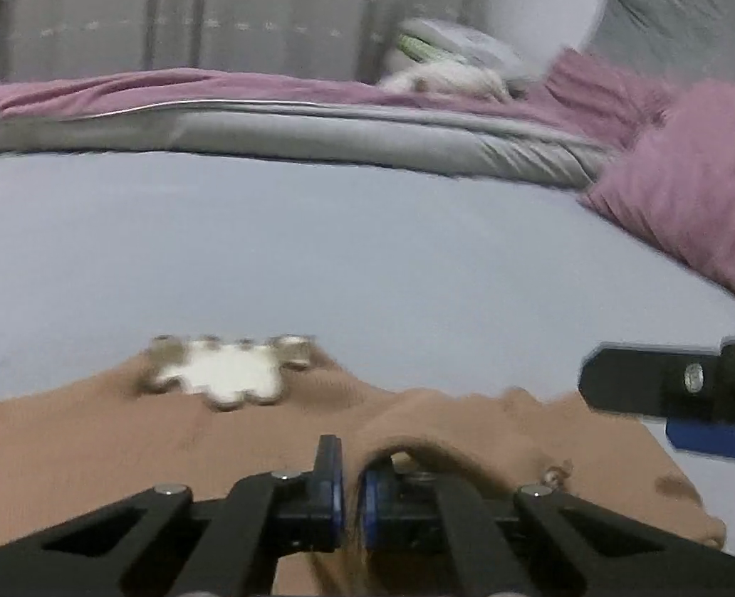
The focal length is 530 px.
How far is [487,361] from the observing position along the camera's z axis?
35.9 centimetres

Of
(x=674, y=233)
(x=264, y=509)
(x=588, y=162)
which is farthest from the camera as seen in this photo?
(x=588, y=162)

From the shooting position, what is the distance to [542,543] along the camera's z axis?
0.255ft

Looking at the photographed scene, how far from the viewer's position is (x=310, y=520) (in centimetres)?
9.4

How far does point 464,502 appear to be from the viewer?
0.093 m

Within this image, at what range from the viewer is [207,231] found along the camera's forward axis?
1.658ft

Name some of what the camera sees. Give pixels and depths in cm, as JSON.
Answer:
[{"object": "tan sweater", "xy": [77, 459], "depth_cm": 21.5}, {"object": "pale grey bed", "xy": [205, 252], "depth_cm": 45.9}]

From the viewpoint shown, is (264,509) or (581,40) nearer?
(264,509)

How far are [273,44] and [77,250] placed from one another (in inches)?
74.80

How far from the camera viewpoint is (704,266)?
0.590 meters

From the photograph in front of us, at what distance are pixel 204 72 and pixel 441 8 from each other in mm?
1694

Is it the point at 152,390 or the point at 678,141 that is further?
the point at 678,141

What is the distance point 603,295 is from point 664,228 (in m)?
0.252

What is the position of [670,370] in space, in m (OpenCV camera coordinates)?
(0.086, 0.019, 0.132)

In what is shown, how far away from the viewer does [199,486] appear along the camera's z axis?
0.718ft

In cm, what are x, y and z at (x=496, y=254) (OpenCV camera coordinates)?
(13.8, -4.8, 55.3)

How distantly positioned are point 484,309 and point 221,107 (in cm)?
57.4

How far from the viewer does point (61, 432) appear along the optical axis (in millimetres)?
225
